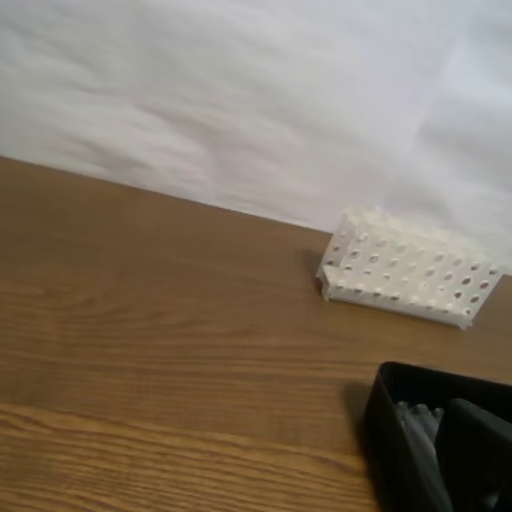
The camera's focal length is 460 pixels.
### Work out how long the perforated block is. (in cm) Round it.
19 cm

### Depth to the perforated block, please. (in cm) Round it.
49 cm

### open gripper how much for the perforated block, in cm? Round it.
10 cm

